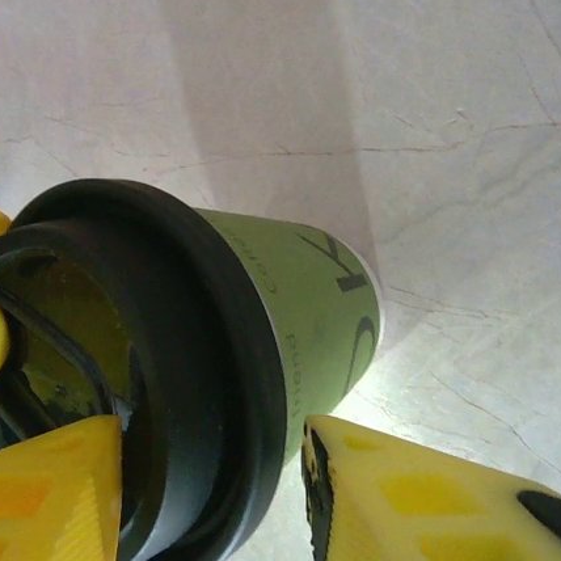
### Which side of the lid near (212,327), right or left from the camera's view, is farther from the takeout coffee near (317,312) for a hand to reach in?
Left.

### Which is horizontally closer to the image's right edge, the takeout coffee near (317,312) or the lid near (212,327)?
The takeout coffee.

